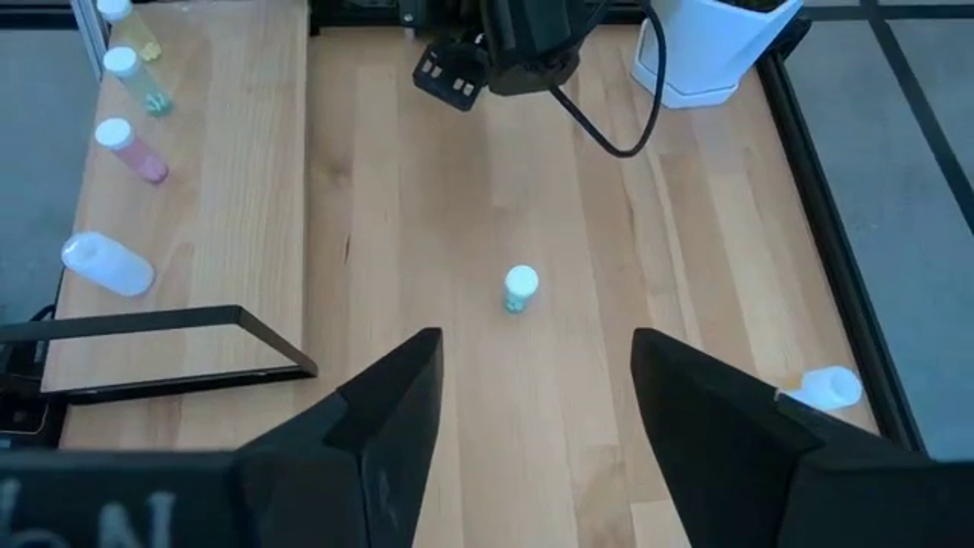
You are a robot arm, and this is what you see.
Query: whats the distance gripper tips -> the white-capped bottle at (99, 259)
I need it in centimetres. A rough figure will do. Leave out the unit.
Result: 39
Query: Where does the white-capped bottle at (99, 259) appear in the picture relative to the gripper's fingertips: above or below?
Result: above
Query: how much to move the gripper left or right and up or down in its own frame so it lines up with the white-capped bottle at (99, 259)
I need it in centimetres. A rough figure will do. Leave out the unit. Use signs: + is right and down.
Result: (-30, 6)
